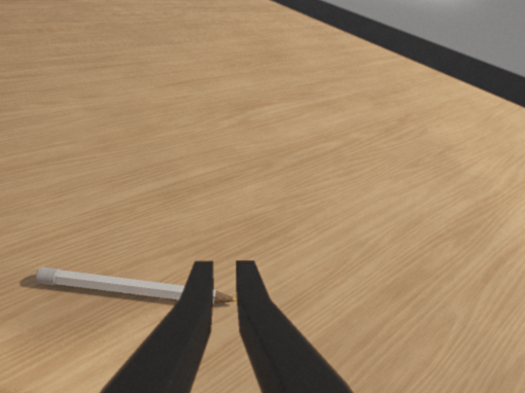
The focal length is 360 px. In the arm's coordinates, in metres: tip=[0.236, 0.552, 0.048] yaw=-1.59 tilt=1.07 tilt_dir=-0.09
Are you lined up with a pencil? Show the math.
Pencil: pixel (117, 284)
Spot straight below the gripper: (205, 362)
Offset right in the picture ≈ -0.047 m
Offset up in the picture ≈ 0.033 m
Picture right, in the arm's axes = (cos(yaw), sin(yaw)) = (cos(-1.59), sin(-1.59)) = (-0.019, -1.000)
Picture up, in the arm's axes = (-sin(yaw), cos(yaw)) = (1.000, -0.019)
Move = offset right * picture right + offset up * picture up = -0.047 * (-0.019, -1.000) + 0.033 * (1.000, -0.019) = (0.034, 0.046) m
Target = tip + move = (0.236, 0.552) + (0.034, 0.046) = (0.270, 0.598) m
Length of the move = sqrt(0.034^2 + 0.046^2) = 0.057 m
Lined up (within 0.02 m)? 0.057 >= 0.02, so no
